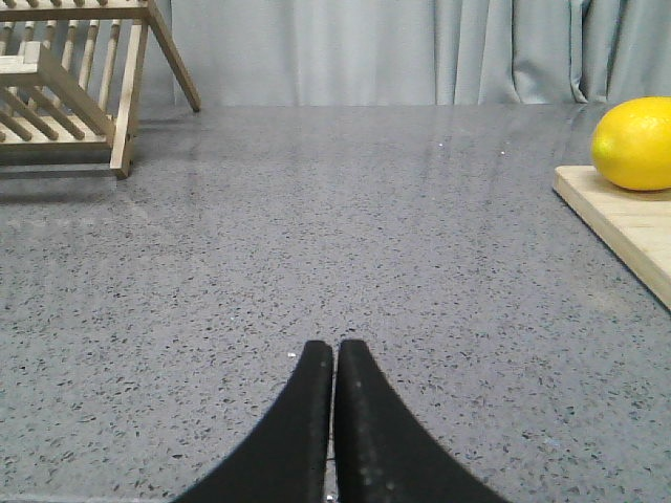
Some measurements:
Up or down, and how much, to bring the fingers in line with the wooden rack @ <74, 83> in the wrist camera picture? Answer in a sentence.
Aligning the fingers with the wooden rack @ <74, 83>, as seen in the wrist camera, takes a vertical move of 0.038 m up.

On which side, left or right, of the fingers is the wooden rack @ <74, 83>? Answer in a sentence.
To line up with the wooden rack @ <74, 83>, the gripper must shift left.

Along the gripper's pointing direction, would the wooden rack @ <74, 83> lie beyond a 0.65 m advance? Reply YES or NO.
NO

